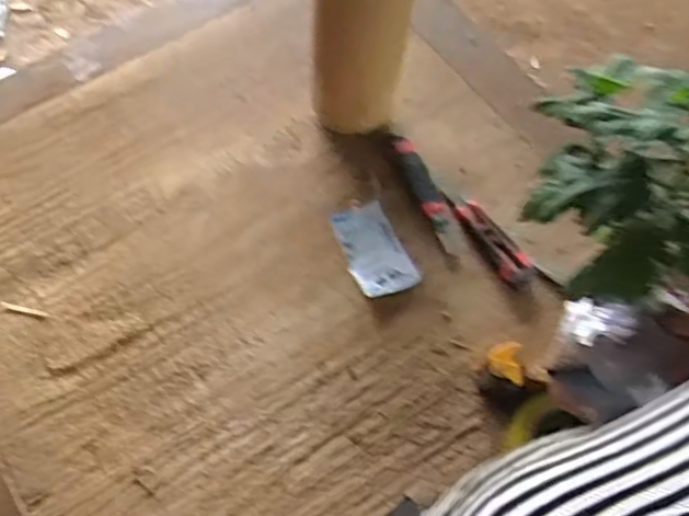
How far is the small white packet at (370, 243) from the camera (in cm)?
91.4
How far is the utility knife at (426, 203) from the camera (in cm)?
93.6
